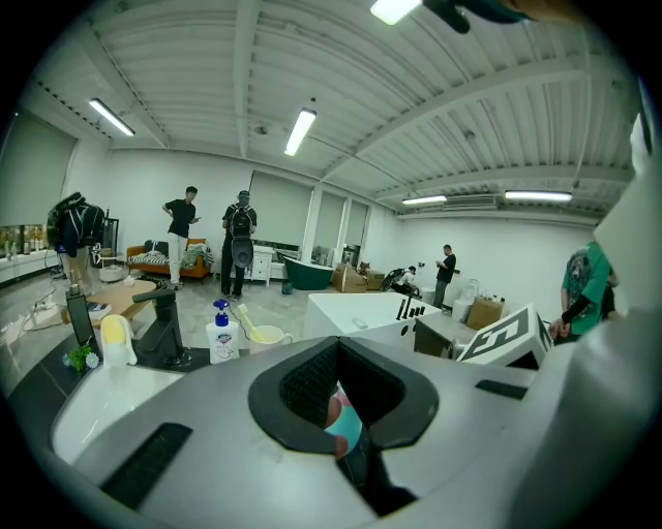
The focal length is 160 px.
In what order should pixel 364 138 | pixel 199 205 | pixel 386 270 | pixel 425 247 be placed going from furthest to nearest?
pixel 386 270 > pixel 425 247 > pixel 199 205 > pixel 364 138

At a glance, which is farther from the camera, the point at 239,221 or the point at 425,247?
the point at 425,247

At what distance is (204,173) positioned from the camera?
8.216 feet

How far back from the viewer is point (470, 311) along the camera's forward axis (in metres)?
2.552

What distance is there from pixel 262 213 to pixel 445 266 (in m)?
4.186

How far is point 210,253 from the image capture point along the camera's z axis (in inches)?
111.30

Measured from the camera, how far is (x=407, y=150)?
2.072m

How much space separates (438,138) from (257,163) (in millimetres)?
3571

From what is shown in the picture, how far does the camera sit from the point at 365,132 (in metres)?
1.911

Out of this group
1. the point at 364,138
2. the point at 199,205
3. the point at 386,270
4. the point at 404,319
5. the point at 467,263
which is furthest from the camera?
the point at 386,270

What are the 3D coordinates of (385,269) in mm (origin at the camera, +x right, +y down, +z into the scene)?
(1713, 211, 5026)

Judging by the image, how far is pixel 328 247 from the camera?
424.0 centimetres

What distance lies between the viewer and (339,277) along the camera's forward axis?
12.279 feet

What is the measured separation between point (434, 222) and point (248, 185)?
4979 millimetres

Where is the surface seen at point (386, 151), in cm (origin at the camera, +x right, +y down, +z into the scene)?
(89.9, -191.3, 225.9)

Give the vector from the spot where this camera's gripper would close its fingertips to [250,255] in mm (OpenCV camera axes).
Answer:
(-1184, -154, 1948)

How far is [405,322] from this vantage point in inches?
50.06

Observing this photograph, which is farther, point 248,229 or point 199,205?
point 199,205

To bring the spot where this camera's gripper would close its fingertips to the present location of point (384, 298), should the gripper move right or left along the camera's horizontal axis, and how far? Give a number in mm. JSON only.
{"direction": "right", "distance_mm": 598}

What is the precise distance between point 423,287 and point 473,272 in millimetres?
1350

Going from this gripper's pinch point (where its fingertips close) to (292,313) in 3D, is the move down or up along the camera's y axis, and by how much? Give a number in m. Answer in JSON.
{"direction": "down", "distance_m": 0.695}

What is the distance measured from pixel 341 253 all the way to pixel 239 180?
10.348 ft

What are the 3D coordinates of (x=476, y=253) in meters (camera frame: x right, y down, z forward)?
(3.466, -0.223, 3.010)

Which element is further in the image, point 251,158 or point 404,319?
point 251,158

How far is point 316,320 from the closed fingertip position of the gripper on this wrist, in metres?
1.252

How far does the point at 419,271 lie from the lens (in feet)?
14.242

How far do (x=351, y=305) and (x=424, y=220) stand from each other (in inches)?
165.58
